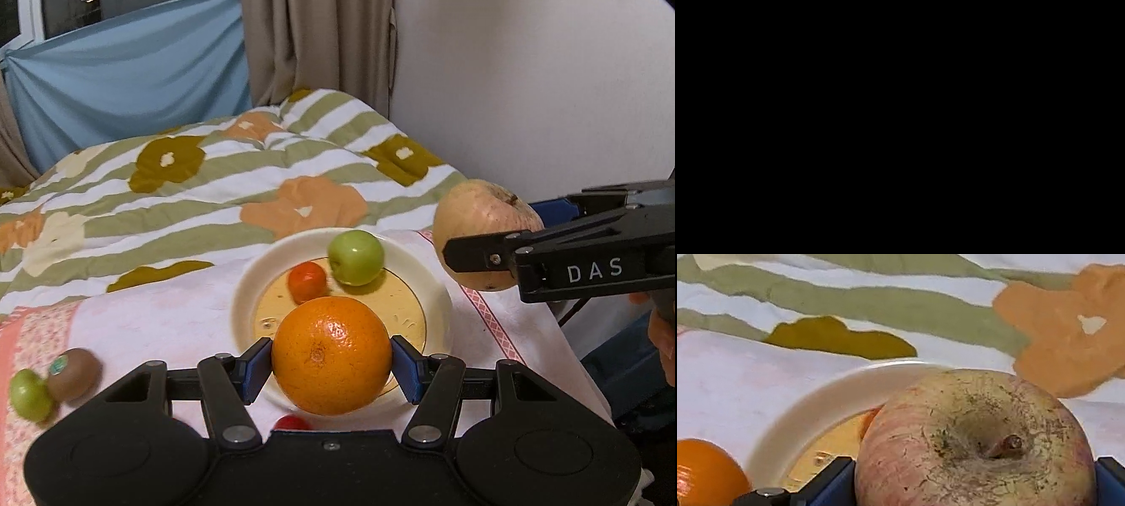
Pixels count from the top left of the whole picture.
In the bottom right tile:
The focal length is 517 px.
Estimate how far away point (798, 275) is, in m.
0.847
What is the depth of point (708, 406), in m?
0.377
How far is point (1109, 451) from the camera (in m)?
0.313
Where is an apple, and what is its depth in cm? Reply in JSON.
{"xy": [974, 485], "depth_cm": 11.1}
